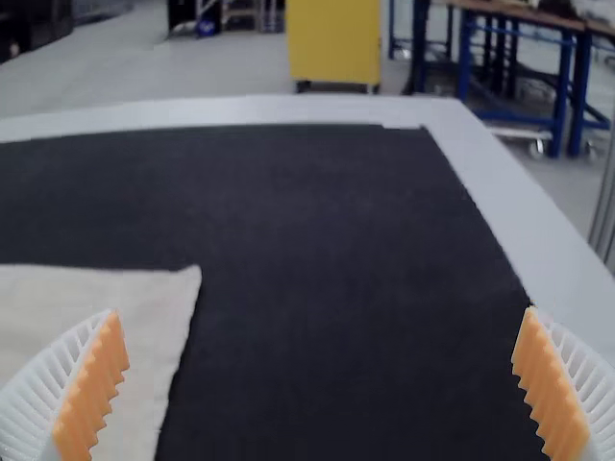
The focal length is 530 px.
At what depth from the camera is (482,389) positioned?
0.361 meters

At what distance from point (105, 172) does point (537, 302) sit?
597 millimetres

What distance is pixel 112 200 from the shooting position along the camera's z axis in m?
0.634

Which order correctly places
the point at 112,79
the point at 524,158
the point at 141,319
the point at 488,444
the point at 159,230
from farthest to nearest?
the point at 112,79 > the point at 524,158 > the point at 159,230 > the point at 141,319 > the point at 488,444

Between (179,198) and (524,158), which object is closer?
(179,198)

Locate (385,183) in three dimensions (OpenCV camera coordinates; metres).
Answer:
(0.092, -0.075, 0.680)

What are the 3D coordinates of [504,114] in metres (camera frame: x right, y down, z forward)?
(1.259, -0.848, 3.236)

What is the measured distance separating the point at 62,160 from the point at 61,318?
438 mm

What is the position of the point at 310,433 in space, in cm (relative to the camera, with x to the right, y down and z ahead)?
(-0.3, 12.6, 32.9)

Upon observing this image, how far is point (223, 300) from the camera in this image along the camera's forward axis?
0.458 m

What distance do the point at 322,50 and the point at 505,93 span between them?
5.188ft

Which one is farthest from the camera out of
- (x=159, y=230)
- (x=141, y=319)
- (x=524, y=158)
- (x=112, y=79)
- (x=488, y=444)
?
(x=112, y=79)

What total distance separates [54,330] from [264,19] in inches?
257.80

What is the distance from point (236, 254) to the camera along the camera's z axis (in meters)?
0.526

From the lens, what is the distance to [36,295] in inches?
17.63

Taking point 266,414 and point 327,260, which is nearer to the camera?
point 266,414

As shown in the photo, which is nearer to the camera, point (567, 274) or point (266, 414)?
point (266, 414)

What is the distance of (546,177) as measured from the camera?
285.7cm

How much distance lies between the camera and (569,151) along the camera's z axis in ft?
10.522

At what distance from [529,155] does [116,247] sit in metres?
3.159

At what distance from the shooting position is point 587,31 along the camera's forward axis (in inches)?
106.33

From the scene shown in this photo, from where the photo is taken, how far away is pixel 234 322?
0.431m

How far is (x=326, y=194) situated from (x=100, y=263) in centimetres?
28.7
